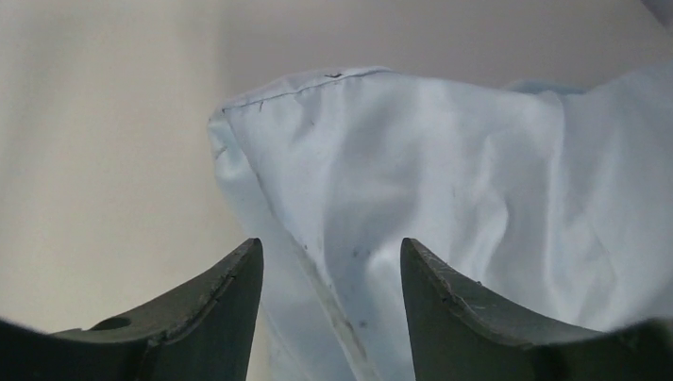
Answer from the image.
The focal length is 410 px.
Pixel 246,304 lies at roughly 5 inches from the camera.
The distance between the camera and pixel 347,31 comes out to 13 inches.
The real-world distance between pixel 72,110 and pixel 13,297 is approximately 4 inches.
In camera coordinates, pixel 13,297 has a depth of 9 inches.
